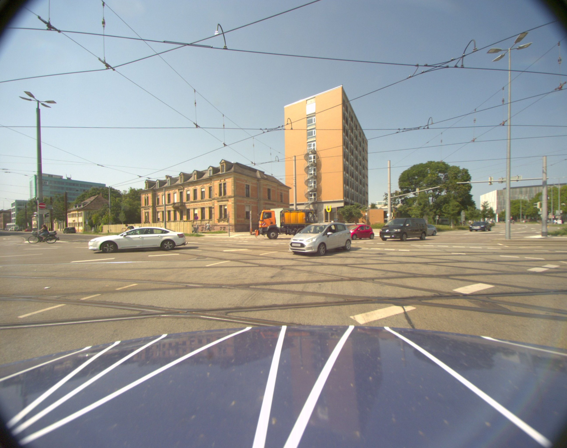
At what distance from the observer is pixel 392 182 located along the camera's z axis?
28924 millimetres

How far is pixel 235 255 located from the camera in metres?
10.4

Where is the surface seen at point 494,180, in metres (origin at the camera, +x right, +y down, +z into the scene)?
(21.65, -4.71, 20.55)

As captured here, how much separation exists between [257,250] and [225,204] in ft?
89.0

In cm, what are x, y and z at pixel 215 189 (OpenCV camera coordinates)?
(-1353, -707, 3873)

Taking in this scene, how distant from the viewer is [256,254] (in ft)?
35.0

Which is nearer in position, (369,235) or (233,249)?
(233,249)

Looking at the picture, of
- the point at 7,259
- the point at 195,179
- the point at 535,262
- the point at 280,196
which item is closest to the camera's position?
the point at 535,262

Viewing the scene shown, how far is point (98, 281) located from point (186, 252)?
573cm

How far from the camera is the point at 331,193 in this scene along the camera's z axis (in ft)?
181

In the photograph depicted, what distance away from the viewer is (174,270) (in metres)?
7.34

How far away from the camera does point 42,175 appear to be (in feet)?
64.5

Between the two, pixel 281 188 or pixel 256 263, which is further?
pixel 281 188

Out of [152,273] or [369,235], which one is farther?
[369,235]

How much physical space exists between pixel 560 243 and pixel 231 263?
20.4m

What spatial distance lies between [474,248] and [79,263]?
780 inches

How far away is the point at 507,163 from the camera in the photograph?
14890 millimetres

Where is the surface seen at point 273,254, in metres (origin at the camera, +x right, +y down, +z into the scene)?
(-0.58, 1.50, 10.40)

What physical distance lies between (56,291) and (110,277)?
1291 mm

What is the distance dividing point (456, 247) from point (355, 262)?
818 centimetres

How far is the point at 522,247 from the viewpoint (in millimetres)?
11442

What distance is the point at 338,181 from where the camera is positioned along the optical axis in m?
53.9

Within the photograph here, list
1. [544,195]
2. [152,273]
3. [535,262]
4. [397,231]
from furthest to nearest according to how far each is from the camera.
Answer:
[544,195], [397,231], [535,262], [152,273]
